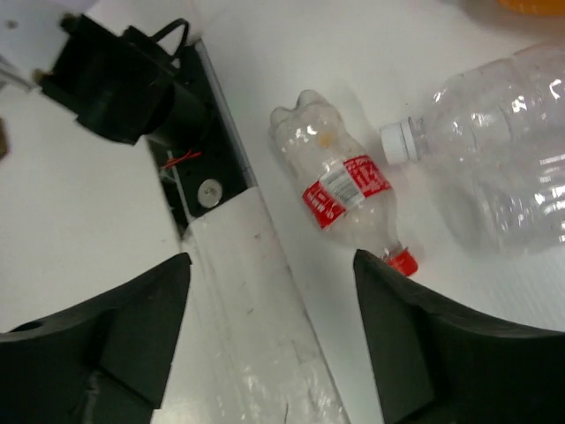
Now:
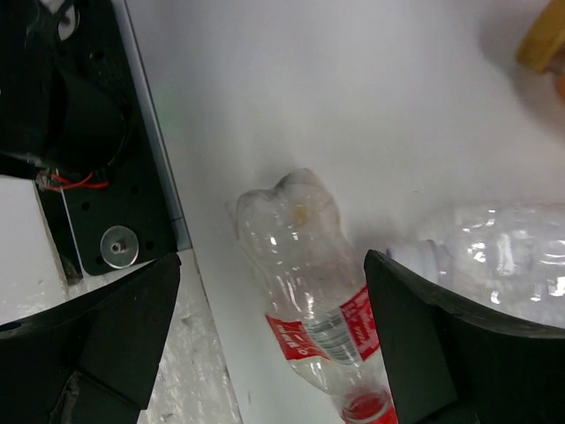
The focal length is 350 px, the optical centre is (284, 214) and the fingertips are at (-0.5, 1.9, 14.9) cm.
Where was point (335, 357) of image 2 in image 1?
[346, 199]
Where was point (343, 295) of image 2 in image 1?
[345, 157]
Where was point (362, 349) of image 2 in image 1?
[364, 190]
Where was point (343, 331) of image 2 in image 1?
[348, 178]
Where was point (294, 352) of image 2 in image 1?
[324, 217]
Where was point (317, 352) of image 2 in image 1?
[338, 208]
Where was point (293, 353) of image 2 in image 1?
[324, 219]
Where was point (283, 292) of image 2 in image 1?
[306, 169]
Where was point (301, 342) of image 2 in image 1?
[325, 202]
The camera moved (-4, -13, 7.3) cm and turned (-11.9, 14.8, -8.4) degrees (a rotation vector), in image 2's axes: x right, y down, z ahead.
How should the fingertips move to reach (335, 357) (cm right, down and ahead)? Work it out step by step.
Same point in image 1: (346, 199)
Lens distortion: small
Corrected for the turn = (346, 199) rotated by (11.9, -14.8, 8.4) degrees = (262, 128)
Shift in y = 128 - 357 = -229 px
Pixels from centre = 128 - 214 = -86 px
Depth = (focal length · move down - pixels from centre · move ahead) / shift = (350 · (-13) - (-86) · 7.3) / (-229) = (-4550 - (-627.8)) / (-229) = -3922.2 / (-229) = 17.1 cm
Right of the camera = (x - centre x) · depth / focal length = (335 - 284) · 17.1 / 350 = 2.5 cm
Down from the camera = (y - centre y) · depth / focal length = (357 - 214) · 17.1 / 350 = 7.0 cm
Offset = (right, down, depth) - fingertips = (2.5, 7.0, 17.1) - (-0.5, 1.9, 14.9) = (3.0, 5.1, 2.2) cm
Is that point where the fingertips would close? no
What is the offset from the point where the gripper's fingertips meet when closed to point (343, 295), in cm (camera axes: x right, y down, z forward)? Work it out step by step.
Same point in image 1: (345, 157)
Lens distortion: small
Corrected for the turn = (345, 157) rotated by (11.9, -14.8, 8.4) degrees = (268, 83)
Shift in y = 83 - 295 = -212 px
Pixels from centre = 83 - 214 = -131 px
Depth = (focal length · move down - pixels from centre · move ahead) / shift = (350 · (-13) - (-131) · 7.3) / (-212) = (-4550 - (-956.3)) / (-212) = -3593.7 / (-212) = 17.0 cm
Right of the camera = (x - centre x) · depth / focal length = (343 - 284) · 17.0 / 350 = 2.9 cm
Down from the camera = (y - centre y) · depth / focal length = (295 - 214) · 17.0 / 350 = 3.9 cm
Offset = (right, down, depth) - fingertips = (2.9, 3.9, 17.0) - (-0.5, 1.9, 14.9) = (3.4, 2.0, 2.1) cm
Is that point where the fingertips would close? no
